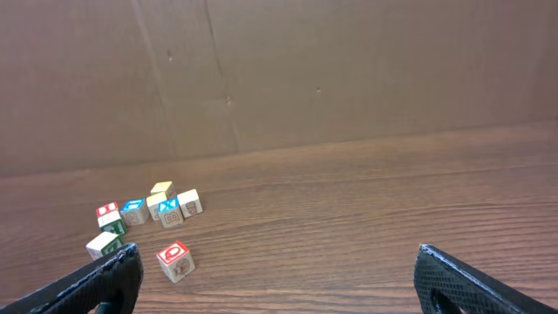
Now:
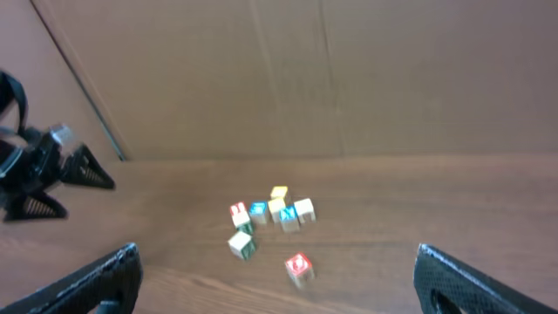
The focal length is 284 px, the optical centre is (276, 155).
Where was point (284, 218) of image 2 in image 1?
[163, 210]
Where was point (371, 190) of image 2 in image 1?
[264, 178]
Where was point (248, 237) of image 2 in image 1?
[115, 236]
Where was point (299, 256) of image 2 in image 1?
[175, 246]
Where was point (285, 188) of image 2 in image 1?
[169, 183]
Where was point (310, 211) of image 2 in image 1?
[195, 201]
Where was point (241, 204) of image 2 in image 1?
[112, 204]
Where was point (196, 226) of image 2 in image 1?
[47, 239]
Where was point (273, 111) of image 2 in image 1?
[158, 105]
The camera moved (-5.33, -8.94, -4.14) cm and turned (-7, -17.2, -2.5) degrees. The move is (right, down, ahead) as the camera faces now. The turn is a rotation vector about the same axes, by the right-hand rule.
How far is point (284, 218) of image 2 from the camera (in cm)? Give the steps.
Match in image 1: (163, 210)
Lens distortion: small
Corrected for the turn = (163, 210) rotated by (7, 17.2, 2.5) degrees = (253, 169)
Disparity in y = 169 - 218 = -49 px
Pixels from centre = 169 - 155 = 14 px
Depth = (focal length * move down - pixels from centre * move ahead) / disparity = (284 * (-8.94) - 14 * (-4.14)) / (-49) = (-2538.96 - (-57.96)) / (-49) = -2481 / (-49) = 50.6 cm
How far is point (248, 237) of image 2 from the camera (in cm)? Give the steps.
Match in image 1: (115, 236)
Lens distortion: small
Corrected for the turn = (115, 236) rotated by (7, 17.2, 2.5) degrees = (214, 188)
Disparity in y = 188 - 237 = -49 px
Pixels from centre = 188 - 155 = 33 px
Depth = (focal length * move down - pixels from centre * move ahead) / disparity = (284 * (-8.94) - 33 * (-4.14)) / (-49) = (-2538.96 - (-136.62)) / (-49) = -2402.34 / (-49) = 49.0 cm
